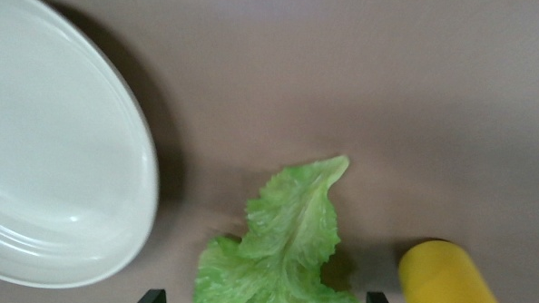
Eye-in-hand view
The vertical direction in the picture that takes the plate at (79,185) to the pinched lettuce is down.
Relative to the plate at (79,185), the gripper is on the right.
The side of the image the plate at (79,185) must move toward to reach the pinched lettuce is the right.
